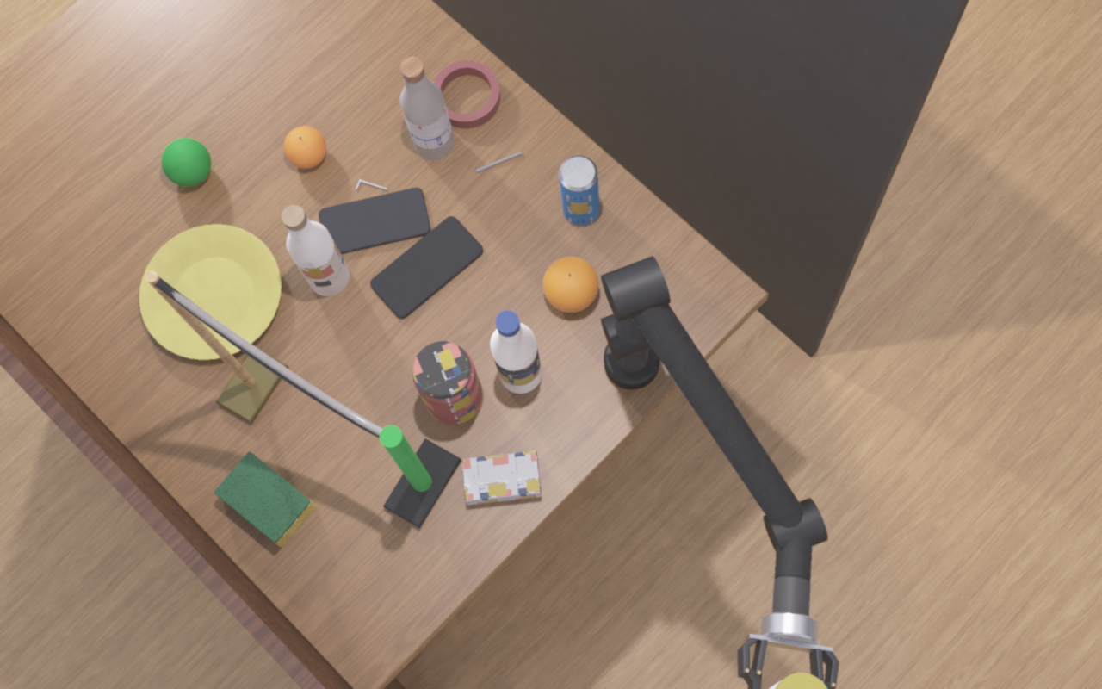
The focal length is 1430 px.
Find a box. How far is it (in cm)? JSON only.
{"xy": [501, 477], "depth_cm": 193.3}
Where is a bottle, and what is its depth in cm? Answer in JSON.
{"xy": [425, 112], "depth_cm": 196.7}
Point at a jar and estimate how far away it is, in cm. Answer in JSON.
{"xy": [448, 382], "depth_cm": 185.7}
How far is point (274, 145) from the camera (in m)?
2.128
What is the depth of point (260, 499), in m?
1.929
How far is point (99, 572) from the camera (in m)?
2.826
